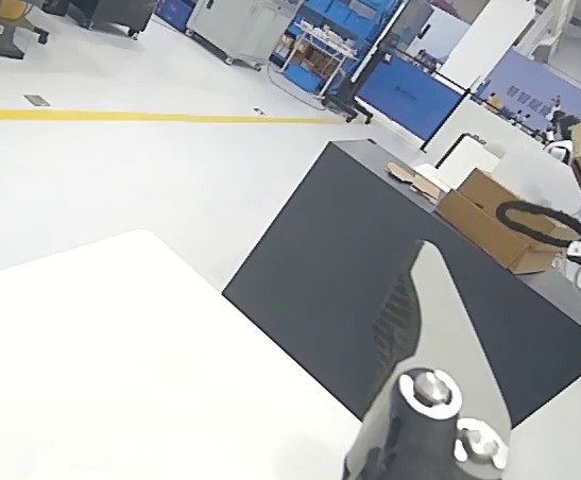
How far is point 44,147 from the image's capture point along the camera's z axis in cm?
220.7

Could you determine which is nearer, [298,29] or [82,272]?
[82,272]

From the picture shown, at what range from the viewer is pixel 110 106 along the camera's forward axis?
3.03m

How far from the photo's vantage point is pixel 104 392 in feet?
1.95

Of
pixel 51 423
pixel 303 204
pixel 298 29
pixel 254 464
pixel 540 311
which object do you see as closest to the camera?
pixel 51 423

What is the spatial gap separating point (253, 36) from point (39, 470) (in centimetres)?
575.5

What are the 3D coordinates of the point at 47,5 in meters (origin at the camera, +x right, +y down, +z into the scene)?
(-1.860, -1.858, 3.596)

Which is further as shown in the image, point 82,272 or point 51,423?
point 82,272

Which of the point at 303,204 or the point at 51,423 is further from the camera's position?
the point at 303,204

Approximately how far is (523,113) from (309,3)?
3.11 m

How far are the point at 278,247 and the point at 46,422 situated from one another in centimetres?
94.7

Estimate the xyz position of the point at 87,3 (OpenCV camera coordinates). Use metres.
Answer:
(-1.623, -1.965, 3.858)

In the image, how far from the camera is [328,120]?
6045 mm

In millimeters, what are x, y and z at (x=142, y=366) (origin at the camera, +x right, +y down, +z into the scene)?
(-195, 173, 668)

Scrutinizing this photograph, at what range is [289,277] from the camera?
1420 mm

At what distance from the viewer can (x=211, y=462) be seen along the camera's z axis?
621 mm

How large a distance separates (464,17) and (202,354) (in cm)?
811.0

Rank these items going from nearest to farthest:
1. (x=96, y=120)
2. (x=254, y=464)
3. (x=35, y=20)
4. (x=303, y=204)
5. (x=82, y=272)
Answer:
(x=254, y=464), (x=82, y=272), (x=303, y=204), (x=96, y=120), (x=35, y=20)

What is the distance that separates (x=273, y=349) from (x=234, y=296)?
2.119ft

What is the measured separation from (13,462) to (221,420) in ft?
0.94

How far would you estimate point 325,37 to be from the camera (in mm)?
6327

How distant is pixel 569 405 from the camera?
3500 millimetres

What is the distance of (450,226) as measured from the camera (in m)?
1.27
